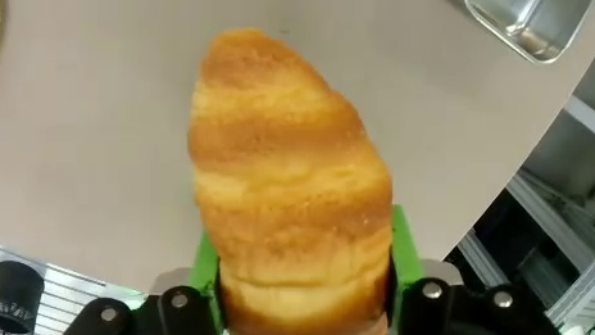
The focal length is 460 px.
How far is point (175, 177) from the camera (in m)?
0.37
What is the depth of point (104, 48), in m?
0.31
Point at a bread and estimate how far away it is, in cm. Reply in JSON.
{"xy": [291, 179], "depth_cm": 11.0}
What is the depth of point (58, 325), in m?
0.61
